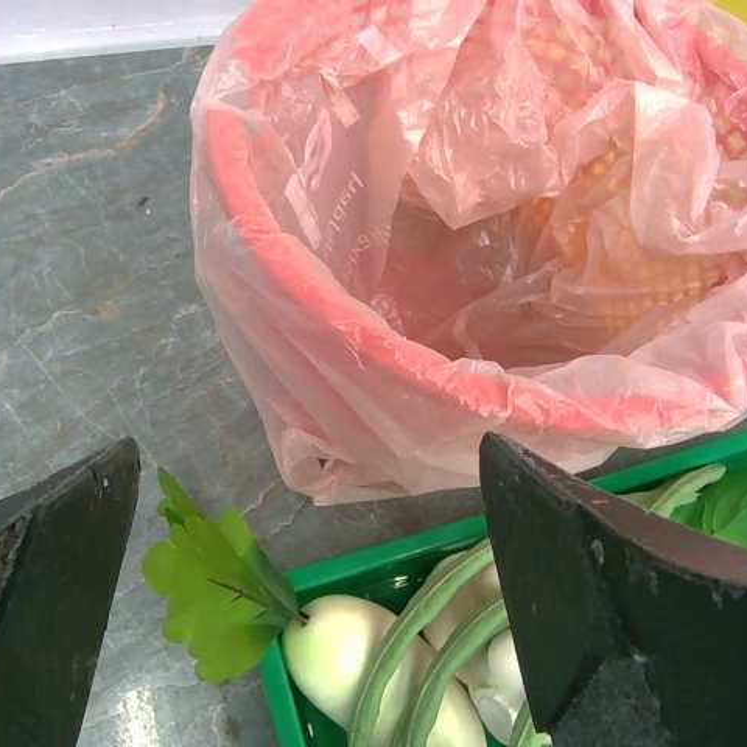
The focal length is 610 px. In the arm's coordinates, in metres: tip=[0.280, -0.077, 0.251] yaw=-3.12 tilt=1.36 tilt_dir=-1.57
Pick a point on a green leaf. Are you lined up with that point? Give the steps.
Green leaf: at (232, 603)
Spot straight below the gripper: (277, 574)
Error right in the picture ≈ -0.019 m
Error up in the picture ≈ -0.016 m
Picture right, in the arm's axes = (cos(yaw), sin(yaw)) = (cos(-3.12), sin(-3.12)) = (-1.000, -0.022)
Picture up, in the arm's axes = (-sin(yaw), cos(yaw)) = (0.022, -1.000)
Move = error right * picture right + error up * picture up = -0.019 * (-1.000, -0.022) + (-0.016) * (0.022, -1.000) = (0.019, 0.016) m
Target = tip + move = (0.280, -0.077) + (0.019, 0.016) = (0.299, -0.061) m
Distance to move = sqrt(0.019^2 + 0.016^2) = 0.025 m
Lined up (within 0.02 m)? 0.025 >= 0.02, so no
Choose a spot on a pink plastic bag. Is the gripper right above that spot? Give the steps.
Pink plastic bag: at (509, 217)
Spot straight below the gripper: (277, 574)
Error right in the picture ≈ 0.123 m
Error up in the picture ≈ 0.186 m
Picture right, in the arm's axes = (cos(yaw), sin(yaw)) = (cos(-3.12), sin(-3.12)) = (-1.000, -0.022)
Picture up, in the arm's axes = (-sin(yaw), cos(yaw)) = (0.022, -1.000)
Move = error right * picture right + error up * picture up = 0.123 * (-1.000, -0.022) + 0.186 * (0.022, -1.000) = (-0.119, -0.189) m
Target = tip + move = (0.280, -0.077) + (-0.119, -0.189) = (0.161, -0.266) m
Distance to move = sqrt((-0.119)^2 + (-0.189)^2) = 0.223 m
Lined up (within 0.02 m)? 0.223 >= 0.02, so no
